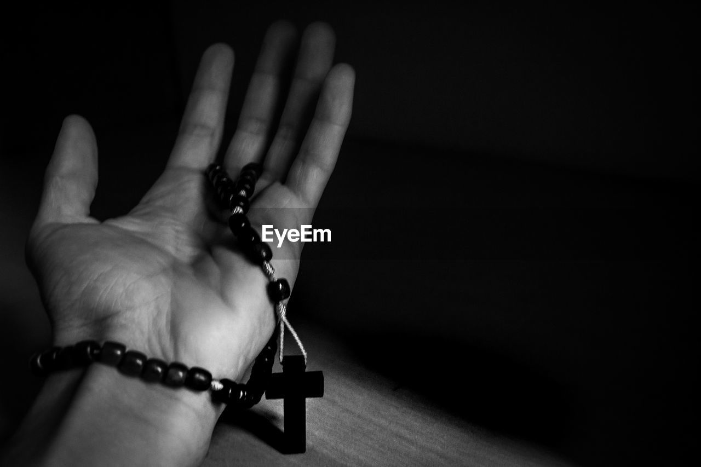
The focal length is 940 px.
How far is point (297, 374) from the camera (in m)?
0.368
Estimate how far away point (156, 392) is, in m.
0.346
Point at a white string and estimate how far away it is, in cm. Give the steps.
Location: (289, 326)
Edges: (278, 301), (304, 364)
Span in the image = sqrt((304 - 278)^2 + (364 - 301)^2) = 68 px
Real span ≈ 2.7 cm
Distance from the camera = focal length * real span / span in the image = 940 * 2.7 / 68 = 37.3 cm
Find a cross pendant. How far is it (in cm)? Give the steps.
Location: (295, 398)
Edges: (294, 453), (295, 355)
Span in the image = sqrt((295 - 294)^2 + (453 - 355)^2) = 98 px
Real span ≈ 3.8 cm
Distance from the camera = focal length * real span / span in the image = 940 * 3.8 / 98 = 36.4 cm
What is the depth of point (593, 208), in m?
0.556
